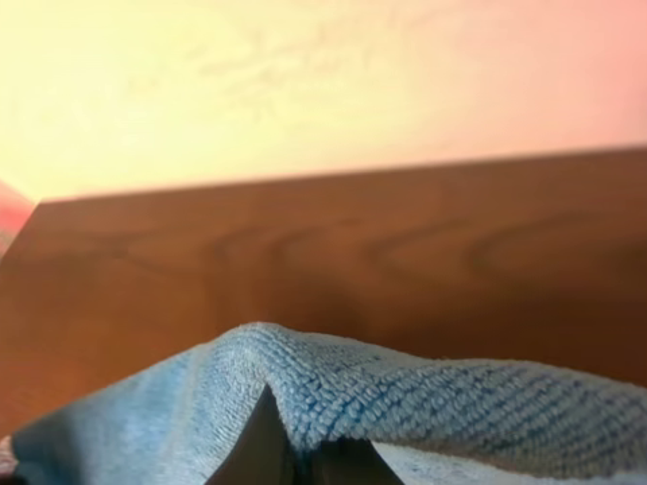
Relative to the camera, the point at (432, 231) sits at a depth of 40 centimeters.
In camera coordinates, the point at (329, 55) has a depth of 39 centimeters.
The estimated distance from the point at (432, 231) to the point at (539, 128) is 12 centimeters.
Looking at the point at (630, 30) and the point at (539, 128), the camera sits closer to the point at (630, 30).
